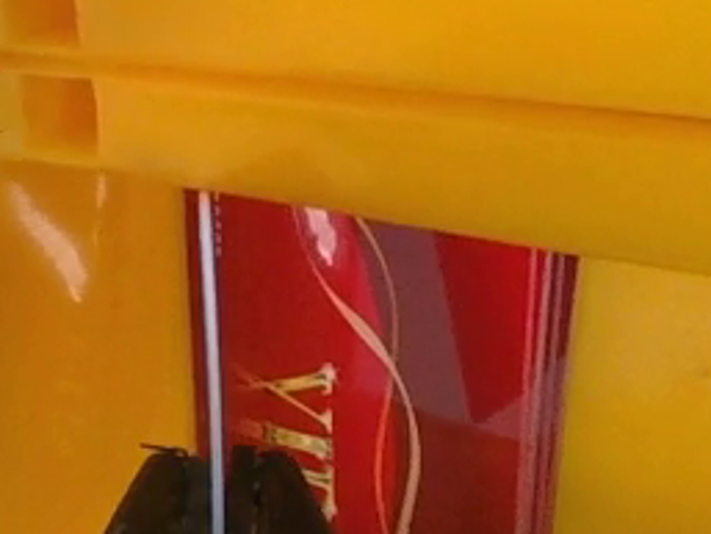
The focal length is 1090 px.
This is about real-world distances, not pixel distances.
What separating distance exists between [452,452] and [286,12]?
9.7 cm

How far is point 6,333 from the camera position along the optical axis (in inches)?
4.92

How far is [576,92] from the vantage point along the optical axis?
0.08 metres

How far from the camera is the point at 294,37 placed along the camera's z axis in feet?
0.26

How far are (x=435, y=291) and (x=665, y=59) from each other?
81mm

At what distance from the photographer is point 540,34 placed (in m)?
0.08

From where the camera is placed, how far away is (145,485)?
0.09 m

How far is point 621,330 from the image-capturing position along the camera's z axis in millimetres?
162

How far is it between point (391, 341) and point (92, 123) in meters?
0.08

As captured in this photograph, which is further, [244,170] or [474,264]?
[474,264]

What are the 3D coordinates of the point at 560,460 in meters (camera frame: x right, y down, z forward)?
(0.030, 0.028, 0.172)

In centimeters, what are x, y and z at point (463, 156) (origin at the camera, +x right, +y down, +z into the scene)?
(0.8, -0.8, 8.0)

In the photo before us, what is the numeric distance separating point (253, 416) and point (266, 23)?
0.10 metres

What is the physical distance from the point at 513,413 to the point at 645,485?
0.088 feet

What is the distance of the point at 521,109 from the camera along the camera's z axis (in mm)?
80

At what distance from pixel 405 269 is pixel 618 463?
0.152 feet

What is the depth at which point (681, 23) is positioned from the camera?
0.07 metres

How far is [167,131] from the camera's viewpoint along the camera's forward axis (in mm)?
83

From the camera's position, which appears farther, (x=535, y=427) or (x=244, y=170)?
(x=535, y=427)

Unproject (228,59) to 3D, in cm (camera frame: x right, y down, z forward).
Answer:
(-1.0, -1.6, 8.1)
